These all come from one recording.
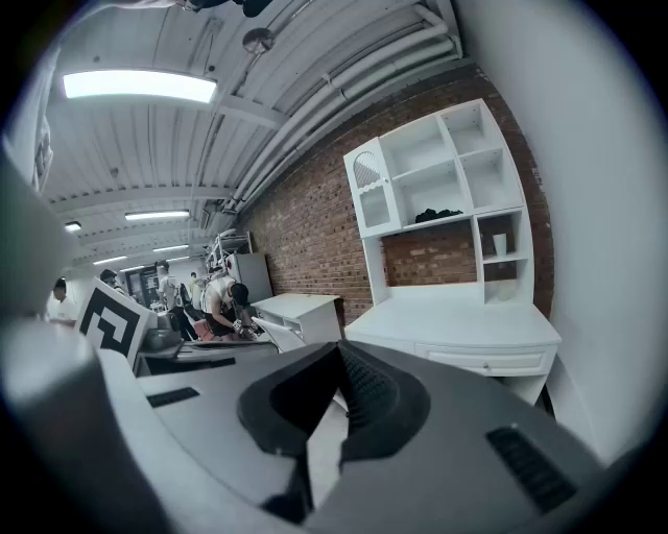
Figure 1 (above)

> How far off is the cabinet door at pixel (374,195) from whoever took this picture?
98.5 cm
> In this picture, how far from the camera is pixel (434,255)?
108.1 cm
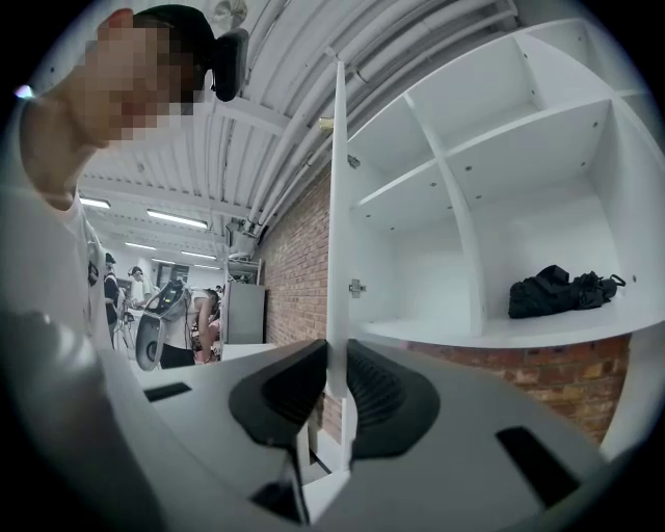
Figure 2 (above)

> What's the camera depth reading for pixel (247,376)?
5.6 cm
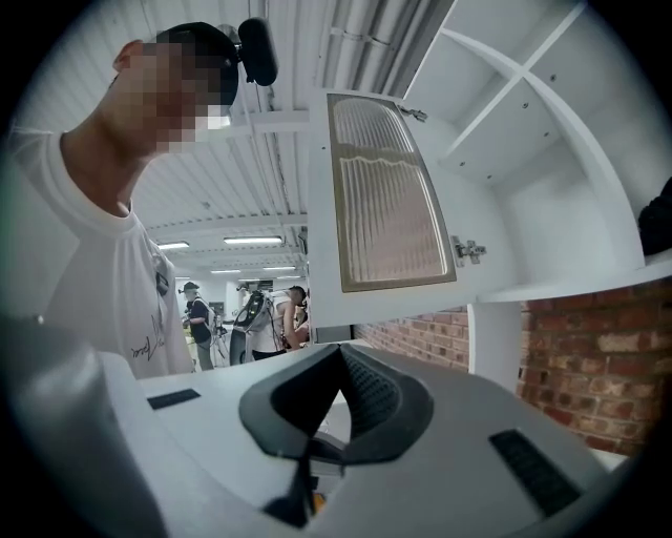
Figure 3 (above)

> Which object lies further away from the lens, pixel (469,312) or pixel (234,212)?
pixel (234,212)
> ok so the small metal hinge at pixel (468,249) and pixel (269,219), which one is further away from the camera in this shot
pixel (269,219)
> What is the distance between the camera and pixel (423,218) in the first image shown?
96.5 cm
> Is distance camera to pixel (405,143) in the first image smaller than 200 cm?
yep
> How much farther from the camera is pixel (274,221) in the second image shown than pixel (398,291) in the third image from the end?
133.4 cm
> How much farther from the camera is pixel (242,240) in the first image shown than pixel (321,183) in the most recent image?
262.0 cm
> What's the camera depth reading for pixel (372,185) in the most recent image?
26.7 cm
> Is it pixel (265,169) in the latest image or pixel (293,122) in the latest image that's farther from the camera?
pixel (265,169) in the latest image
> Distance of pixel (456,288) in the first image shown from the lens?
93.8 cm
